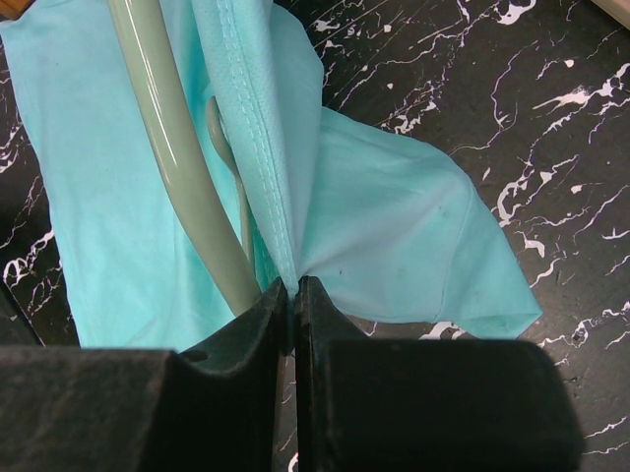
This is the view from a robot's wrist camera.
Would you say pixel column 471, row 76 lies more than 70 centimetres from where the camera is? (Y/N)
N.
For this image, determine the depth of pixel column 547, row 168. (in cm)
27.2
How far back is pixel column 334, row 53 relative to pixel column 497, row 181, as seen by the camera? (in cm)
4.3
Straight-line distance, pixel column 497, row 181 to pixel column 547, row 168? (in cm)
3.4
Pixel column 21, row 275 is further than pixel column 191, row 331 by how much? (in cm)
7.9
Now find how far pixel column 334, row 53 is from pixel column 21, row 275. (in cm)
39.2
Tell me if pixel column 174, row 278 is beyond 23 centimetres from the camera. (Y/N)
Y.
